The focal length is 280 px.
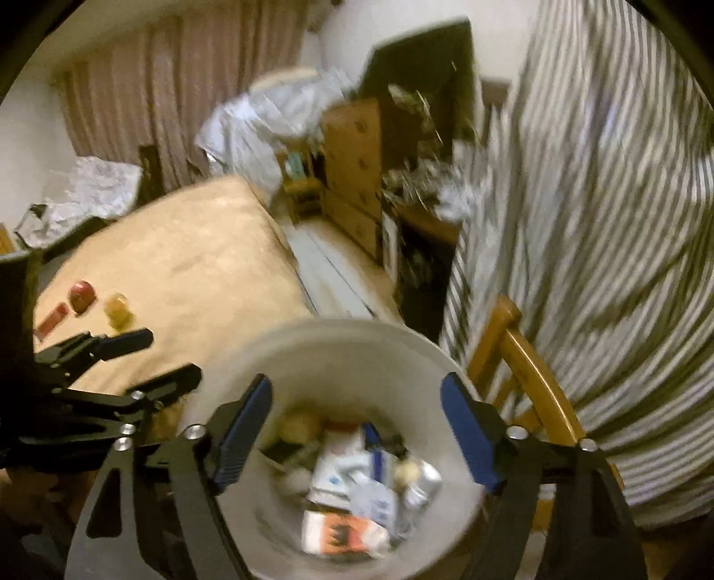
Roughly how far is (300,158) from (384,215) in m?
1.166

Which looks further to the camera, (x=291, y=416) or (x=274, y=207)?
(x=274, y=207)

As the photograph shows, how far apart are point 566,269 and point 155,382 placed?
0.575 m

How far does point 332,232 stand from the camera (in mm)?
1826

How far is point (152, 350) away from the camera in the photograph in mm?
292

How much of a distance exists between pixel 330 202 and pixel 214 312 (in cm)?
164.9

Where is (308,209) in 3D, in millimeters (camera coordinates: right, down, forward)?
(-378, -717, 2023)

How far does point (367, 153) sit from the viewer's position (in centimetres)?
115.5

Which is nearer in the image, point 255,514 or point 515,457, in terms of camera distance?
point 515,457

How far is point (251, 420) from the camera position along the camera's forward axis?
9.2cm

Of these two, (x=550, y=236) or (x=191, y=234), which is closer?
(x=550, y=236)

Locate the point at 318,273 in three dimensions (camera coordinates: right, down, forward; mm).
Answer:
(-202, -148, 1445)

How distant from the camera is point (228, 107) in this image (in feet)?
5.680

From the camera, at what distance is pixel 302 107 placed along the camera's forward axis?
167.5 centimetres

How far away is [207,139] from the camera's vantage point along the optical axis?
6.015ft

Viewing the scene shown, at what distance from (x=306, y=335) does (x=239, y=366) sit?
76 mm

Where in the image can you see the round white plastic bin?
(339,353)

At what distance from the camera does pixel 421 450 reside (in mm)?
297
